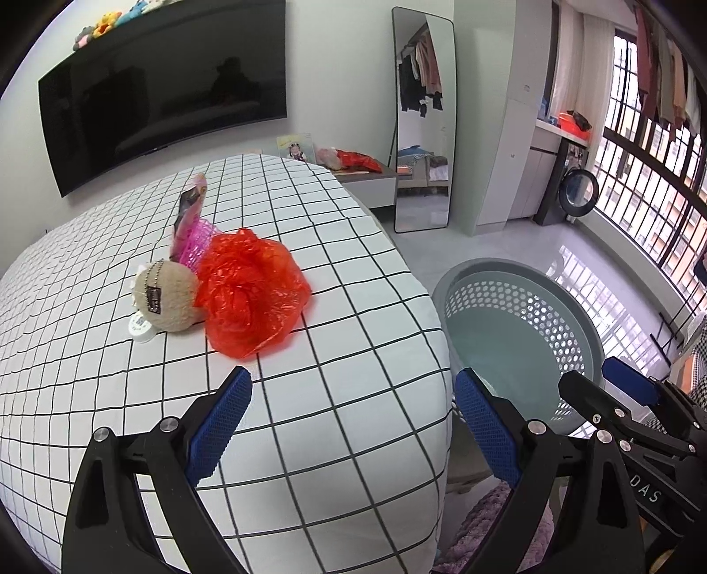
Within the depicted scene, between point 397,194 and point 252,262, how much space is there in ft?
4.896

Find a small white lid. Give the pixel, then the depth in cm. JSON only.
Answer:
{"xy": [142, 329], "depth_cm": 20.7}

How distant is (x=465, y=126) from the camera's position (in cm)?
133.4

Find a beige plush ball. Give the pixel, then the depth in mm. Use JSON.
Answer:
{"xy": [166, 296], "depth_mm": 191}

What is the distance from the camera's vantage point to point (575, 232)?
1.966 meters

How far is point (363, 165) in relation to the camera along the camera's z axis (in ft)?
4.514

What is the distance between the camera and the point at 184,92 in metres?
0.814

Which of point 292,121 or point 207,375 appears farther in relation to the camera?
point 292,121

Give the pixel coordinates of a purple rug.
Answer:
(475, 527)

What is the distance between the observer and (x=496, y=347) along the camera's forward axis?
44.0 centimetres

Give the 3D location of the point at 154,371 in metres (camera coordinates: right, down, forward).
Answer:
(-0.181, 0.069, 0.190)

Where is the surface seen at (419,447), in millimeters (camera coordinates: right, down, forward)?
(45, 105, 163)

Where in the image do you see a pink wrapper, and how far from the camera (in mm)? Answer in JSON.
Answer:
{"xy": [192, 221], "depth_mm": 235}

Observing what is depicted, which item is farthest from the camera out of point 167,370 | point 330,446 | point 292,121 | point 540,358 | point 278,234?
point 292,121

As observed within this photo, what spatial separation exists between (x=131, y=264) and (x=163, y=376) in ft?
0.705

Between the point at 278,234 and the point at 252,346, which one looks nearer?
the point at 252,346

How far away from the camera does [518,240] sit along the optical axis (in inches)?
67.64

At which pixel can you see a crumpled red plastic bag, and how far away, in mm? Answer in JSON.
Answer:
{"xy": [250, 292], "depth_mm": 191}

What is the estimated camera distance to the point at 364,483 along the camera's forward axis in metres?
0.145

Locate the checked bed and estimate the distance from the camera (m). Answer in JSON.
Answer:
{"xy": [309, 424], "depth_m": 0.174}

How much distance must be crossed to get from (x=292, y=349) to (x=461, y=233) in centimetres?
174.4

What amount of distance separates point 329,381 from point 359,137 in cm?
154.7

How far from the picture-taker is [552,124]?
1.554m
